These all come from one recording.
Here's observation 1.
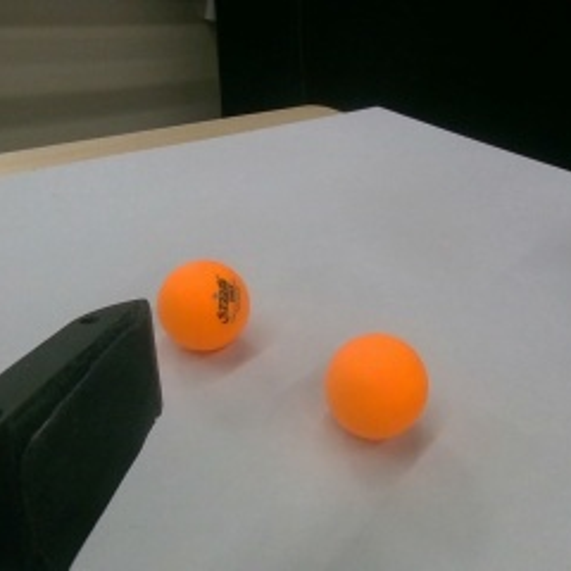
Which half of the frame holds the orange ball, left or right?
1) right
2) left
1
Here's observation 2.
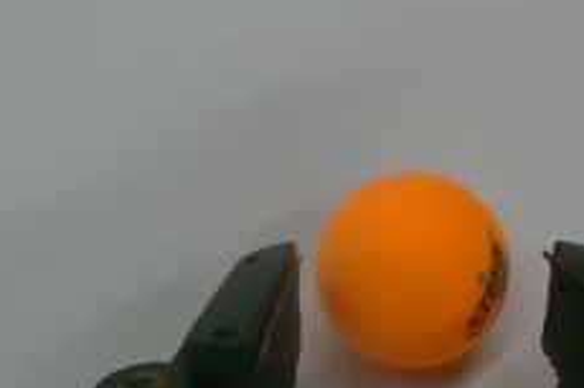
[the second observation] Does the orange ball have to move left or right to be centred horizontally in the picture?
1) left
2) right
1
